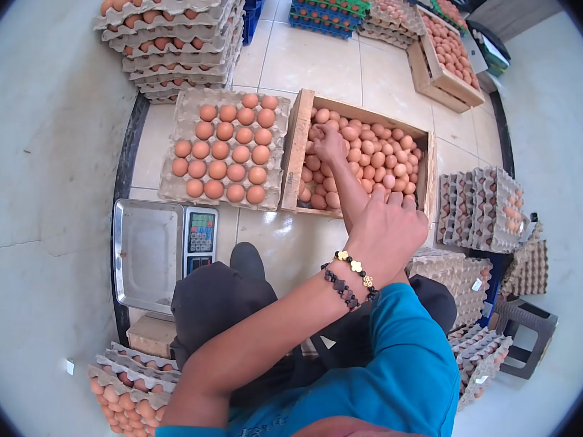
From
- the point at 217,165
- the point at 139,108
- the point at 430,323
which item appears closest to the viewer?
the point at 430,323

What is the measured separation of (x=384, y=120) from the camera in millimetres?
663

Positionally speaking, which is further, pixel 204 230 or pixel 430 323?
pixel 204 230

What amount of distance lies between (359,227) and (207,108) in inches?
18.70

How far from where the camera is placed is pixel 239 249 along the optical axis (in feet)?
2.194

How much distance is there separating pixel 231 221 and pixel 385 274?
2.256 feet

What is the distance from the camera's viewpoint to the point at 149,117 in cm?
61.1

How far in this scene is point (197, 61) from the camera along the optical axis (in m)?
0.411

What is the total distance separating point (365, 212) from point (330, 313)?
0.111m

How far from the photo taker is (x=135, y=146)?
23.49 inches

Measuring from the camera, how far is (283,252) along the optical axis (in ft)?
2.347

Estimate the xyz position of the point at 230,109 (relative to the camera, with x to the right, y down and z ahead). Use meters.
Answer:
(-0.150, -0.270, 0.496)

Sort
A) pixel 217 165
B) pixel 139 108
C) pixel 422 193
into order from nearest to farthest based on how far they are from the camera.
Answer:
pixel 217 165, pixel 139 108, pixel 422 193

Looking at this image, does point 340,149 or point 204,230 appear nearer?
point 340,149

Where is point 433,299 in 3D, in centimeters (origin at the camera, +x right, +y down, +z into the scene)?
(28.7, 16.4, 36.5)

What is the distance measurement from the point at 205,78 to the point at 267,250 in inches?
21.80

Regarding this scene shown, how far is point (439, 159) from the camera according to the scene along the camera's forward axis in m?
0.845

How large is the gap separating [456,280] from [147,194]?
110.7cm

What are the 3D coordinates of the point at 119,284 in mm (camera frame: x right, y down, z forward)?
(-518, 205, 510)

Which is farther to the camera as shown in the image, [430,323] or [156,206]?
[156,206]

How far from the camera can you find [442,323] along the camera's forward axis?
35.1 cm

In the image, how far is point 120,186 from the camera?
0.550 m

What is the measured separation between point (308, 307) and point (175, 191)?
461mm
